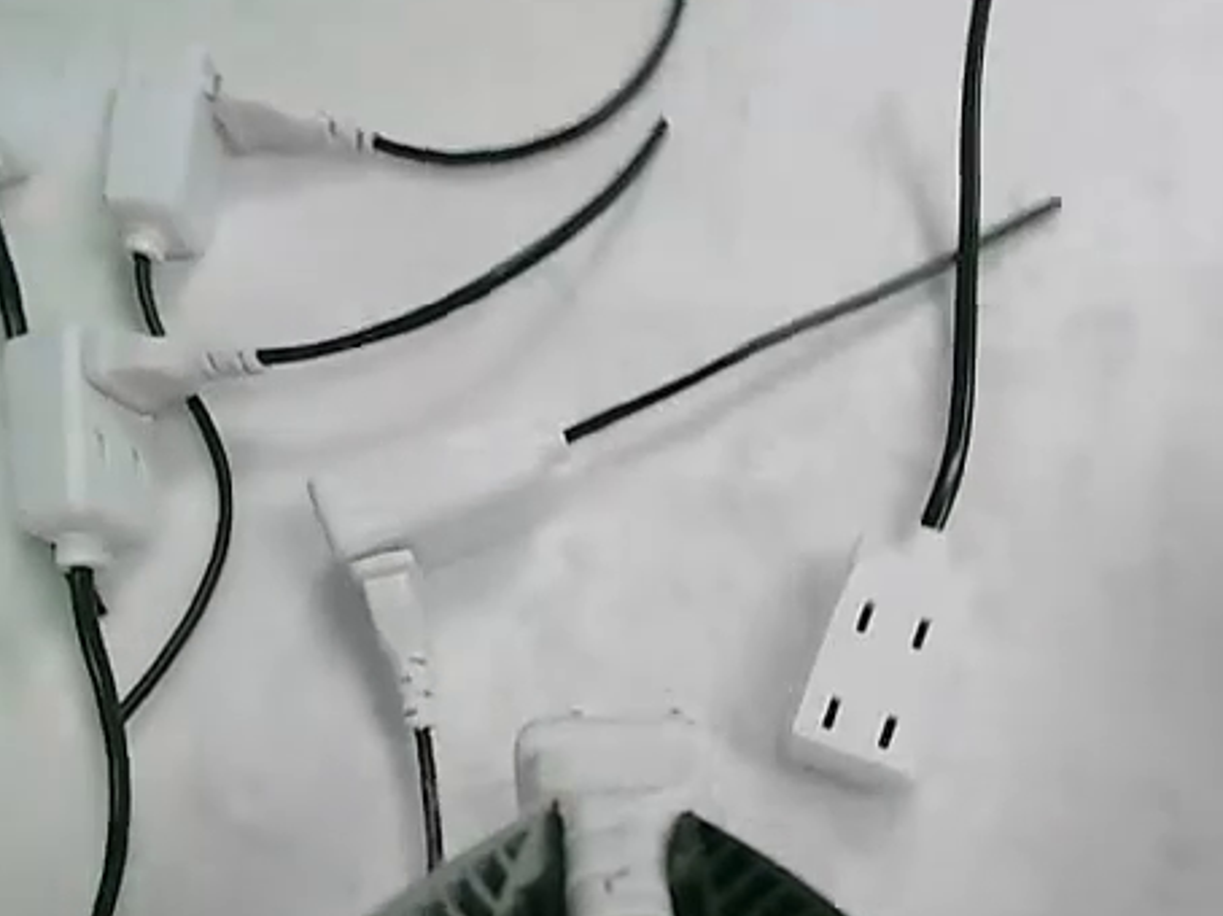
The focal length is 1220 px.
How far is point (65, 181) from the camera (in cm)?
29.2
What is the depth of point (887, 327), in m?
0.27
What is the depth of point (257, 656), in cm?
27.4
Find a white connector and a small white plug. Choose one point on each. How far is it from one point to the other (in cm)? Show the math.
White connector: pixel (857, 728), depth ≈ 25.1 cm
Small white plug: pixel (79, 472), depth ≈ 27.6 cm
Offset across the image ≈ 17.9 cm
Depth offset = 27.6 - 25.1 = 2.5 cm
Distance = sqrt(offset across the image^2 + depth offset^2) = sqrt(17.9^2 + 2.5^2) = 18.1 cm
